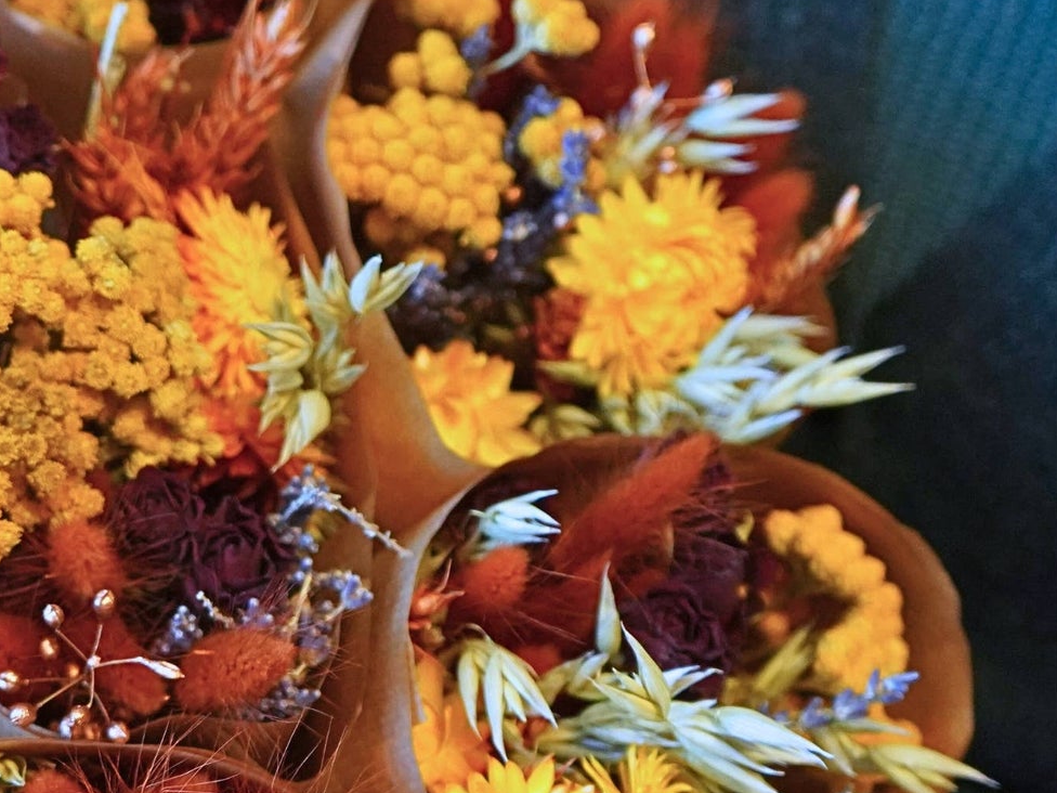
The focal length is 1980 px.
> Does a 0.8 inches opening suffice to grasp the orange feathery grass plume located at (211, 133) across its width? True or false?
false
